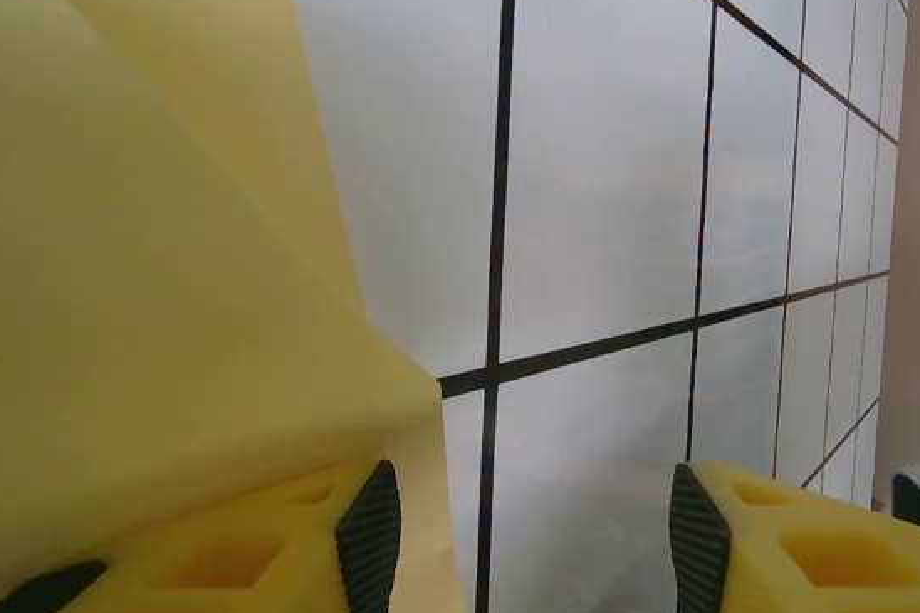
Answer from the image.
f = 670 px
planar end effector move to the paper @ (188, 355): left 41 mm, up 26 mm
